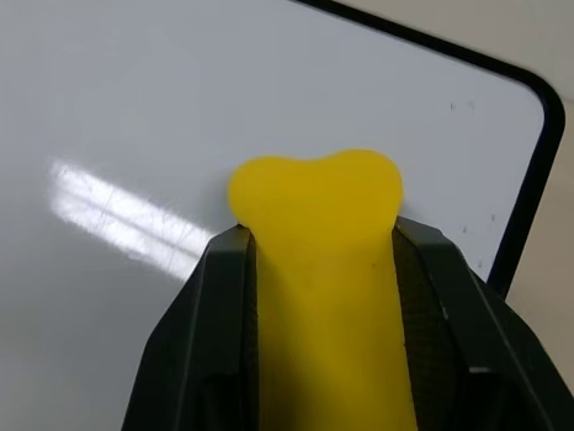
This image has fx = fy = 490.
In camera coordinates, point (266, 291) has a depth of 9.4 centimetres.
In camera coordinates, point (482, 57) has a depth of 14.8 centimetres.
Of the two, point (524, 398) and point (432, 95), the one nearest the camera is point (524, 398).
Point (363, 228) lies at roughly 9.8 centimetres from the camera.
